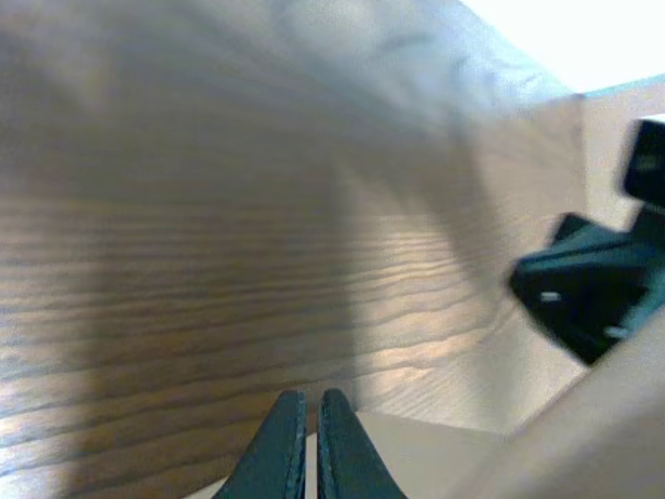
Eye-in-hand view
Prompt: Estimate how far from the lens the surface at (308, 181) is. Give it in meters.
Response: It's 0.295 meters away.

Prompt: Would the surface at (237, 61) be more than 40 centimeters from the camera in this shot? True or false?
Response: false

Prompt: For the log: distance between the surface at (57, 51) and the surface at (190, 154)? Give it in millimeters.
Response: About 69 millimeters, straight-line.

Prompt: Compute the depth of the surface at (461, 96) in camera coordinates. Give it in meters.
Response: Roughly 0.488 meters from the viewpoint.

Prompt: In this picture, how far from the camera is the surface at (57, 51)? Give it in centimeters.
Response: It's 18.2 centimeters away.

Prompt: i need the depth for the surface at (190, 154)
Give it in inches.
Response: Estimated at 9.0 inches.

